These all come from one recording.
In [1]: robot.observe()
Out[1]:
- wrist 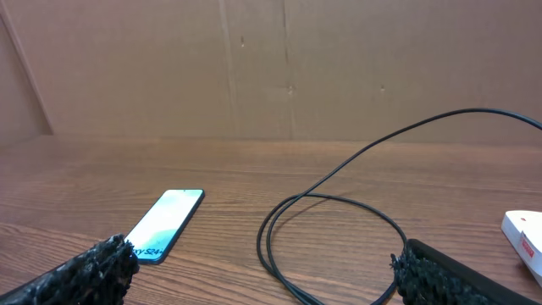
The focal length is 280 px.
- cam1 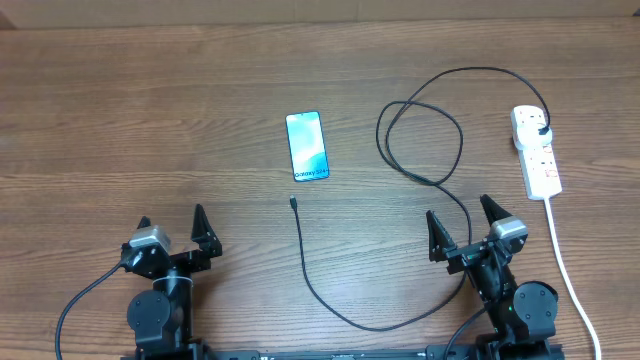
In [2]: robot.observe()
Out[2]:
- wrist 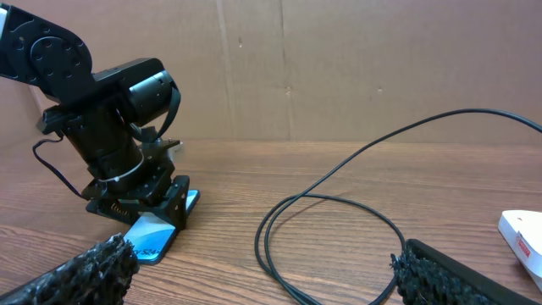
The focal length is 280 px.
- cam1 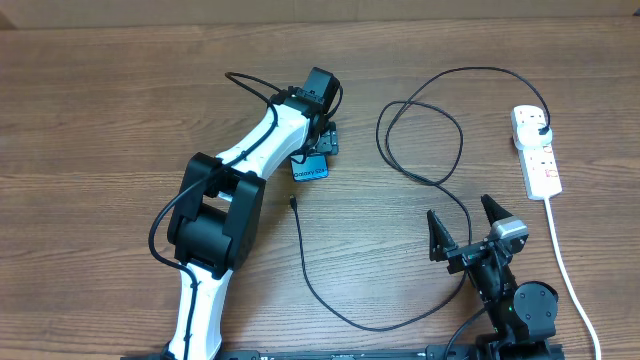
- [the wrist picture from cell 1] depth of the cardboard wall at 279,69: 24 inches.
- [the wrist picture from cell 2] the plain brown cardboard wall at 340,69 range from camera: 22 inches.
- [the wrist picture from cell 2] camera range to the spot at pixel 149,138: 14 inches.
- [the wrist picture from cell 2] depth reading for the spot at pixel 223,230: 15 inches.
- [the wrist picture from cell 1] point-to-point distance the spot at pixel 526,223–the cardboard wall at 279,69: 19 inches.
